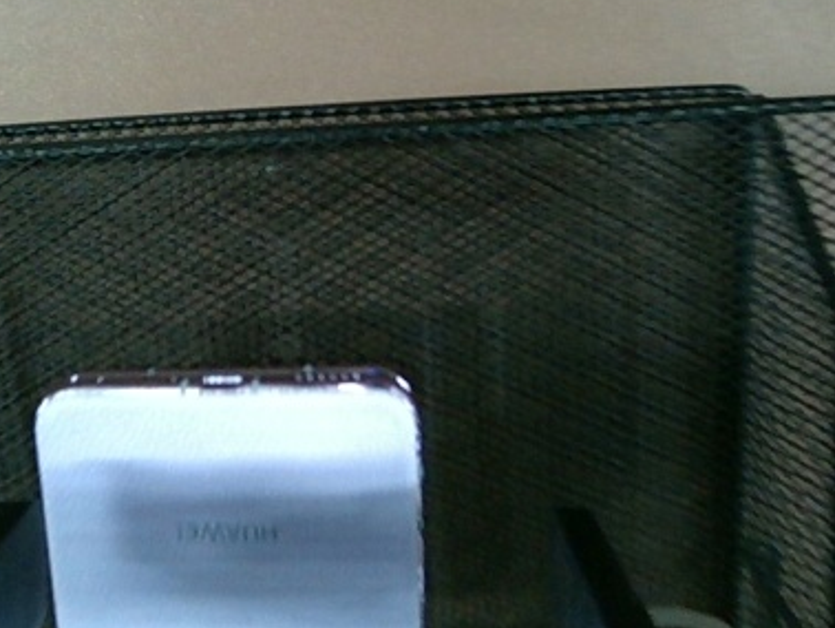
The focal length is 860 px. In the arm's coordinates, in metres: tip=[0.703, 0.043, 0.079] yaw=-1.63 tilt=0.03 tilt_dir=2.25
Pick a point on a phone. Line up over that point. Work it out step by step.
Phone: at (233, 511)
Going straight down, the gripper lands at: (303, 518)
Error right in the image ≈ -0.014 m
Error up in the image ≈ 0.001 m
Image right, in the arm's axes = (cos(yaw), sin(yaw)) = (cos(-1.63), sin(-1.63)) = (-0.059, -0.998)
Image up, in the arm's axes = (-sin(yaw), cos(yaw)) = (0.998, -0.059)
Move = error right * image right + error up * image up = -0.014 * (-0.059, -0.998) + 0.001 * (0.998, -0.059) = (0.002, 0.014) m
Target = tip + move = (0.703, 0.043) + (0.002, 0.014) = (0.705, 0.057) m
Distance to move = sqrt(0.002^2 + 0.014^2) = 0.014 m
Lined up already (within 0.02 m)? 0.014 < 0.02, so yes
